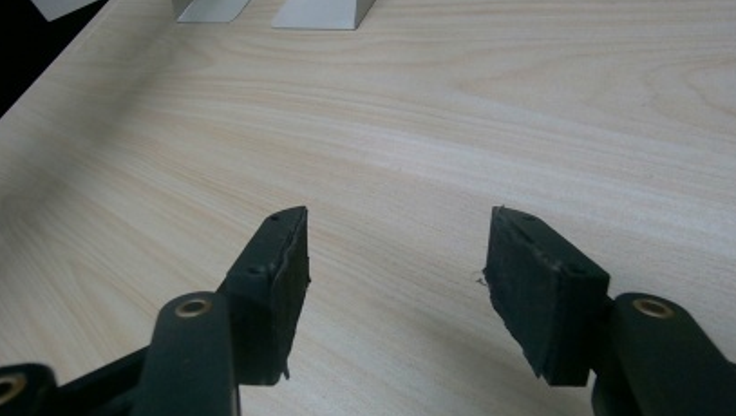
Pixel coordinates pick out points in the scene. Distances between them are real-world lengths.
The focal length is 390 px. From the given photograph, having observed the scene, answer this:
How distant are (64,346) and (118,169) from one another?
12.5cm

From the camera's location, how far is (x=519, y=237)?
0.278 ft

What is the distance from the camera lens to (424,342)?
14.3 centimetres

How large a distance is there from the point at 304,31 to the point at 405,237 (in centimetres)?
17.9

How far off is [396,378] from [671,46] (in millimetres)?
171

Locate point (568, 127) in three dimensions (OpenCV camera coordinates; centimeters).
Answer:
(8.2, -3.3, 16.0)

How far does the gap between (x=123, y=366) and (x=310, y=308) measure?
0.11 m

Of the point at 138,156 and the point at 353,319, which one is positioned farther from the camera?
the point at 138,156

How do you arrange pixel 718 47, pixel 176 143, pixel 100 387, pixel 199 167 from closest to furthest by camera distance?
1. pixel 100 387
2. pixel 718 47
3. pixel 199 167
4. pixel 176 143

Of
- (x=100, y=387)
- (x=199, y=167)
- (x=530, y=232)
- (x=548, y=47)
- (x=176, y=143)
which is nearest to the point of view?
(x=100, y=387)

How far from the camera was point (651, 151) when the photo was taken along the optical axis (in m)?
0.14

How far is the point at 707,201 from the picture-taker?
129 mm

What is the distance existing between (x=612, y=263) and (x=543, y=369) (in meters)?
0.07

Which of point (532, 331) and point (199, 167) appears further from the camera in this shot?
point (199, 167)

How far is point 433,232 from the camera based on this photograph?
16.2cm

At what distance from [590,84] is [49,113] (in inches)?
18.08

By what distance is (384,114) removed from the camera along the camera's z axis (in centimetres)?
20.4

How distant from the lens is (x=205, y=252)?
0.21 metres

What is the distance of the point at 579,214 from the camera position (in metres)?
0.14

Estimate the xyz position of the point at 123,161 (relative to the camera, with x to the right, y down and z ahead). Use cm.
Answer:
(-17.7, -3.3, 28.2)

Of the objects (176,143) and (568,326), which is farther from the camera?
(176,143)

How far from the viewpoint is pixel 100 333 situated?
20.9 centimetres

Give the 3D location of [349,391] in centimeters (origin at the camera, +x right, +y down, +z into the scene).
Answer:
(-0.7, 6.8, 14.5)
